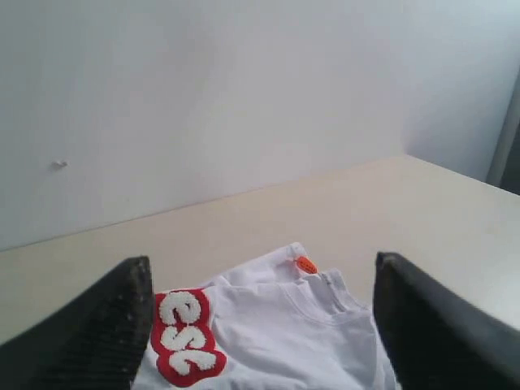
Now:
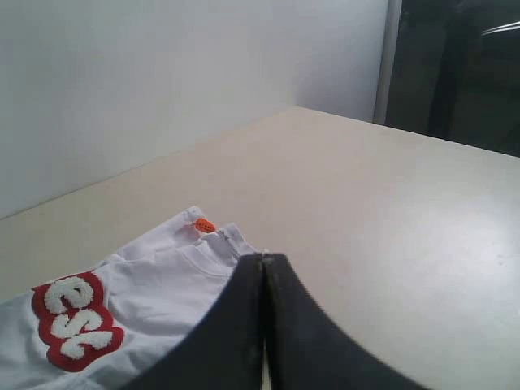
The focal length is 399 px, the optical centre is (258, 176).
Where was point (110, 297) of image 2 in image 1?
[215, 319]
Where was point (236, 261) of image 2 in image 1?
[335, 309]
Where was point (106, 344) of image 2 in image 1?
[210, 367]
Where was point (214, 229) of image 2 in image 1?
[315, 271]
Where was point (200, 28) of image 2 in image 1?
[324, 71]
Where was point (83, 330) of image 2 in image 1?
[188, 346]
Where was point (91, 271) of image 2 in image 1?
[201, 289]
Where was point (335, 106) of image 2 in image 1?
[447, 160]
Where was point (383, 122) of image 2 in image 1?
[498, 184]
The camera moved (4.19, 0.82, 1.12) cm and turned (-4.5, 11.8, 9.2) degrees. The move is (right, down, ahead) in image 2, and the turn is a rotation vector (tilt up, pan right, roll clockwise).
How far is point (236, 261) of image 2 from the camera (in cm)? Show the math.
Match in image 1: (335, 309)
Lens distortion: small
With the camera's turn undone = (335, 309) rotated by (4.5, -11.8, -9.2) degrees = (268, 266)
Disparity in x = 268 − 236 = 32 px
Pixels from centre = 268 − 258 = 10 px
Depth = (focal length × move right − pixels from centre × move ahead) / disparity = (399 × 4.19 − 10 × 1.12) / 32 = (1671.81 − 11.2) / 32 = 1660.61 / 32 = 51.9 cm
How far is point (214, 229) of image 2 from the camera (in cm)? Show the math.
Match in image 1: (315, 271)
Lens distortion: small
With the camera's turn undone = (315, 271) rotated by (4.5, -11.8, -9.2) degrees = (244, 234)
Disparity in x = 244 − 214 = 30 px
Pixels from centre = 244 − 258 = -14 px
Depth = (focal length × move right − pixels from centre × move ahead) / disparity = (399 × 4.19 − (-14) × 1.12) / 30 = (1671.81 − (-15.68)) / 30 = 1687.49 / 30 = 56.2 cm
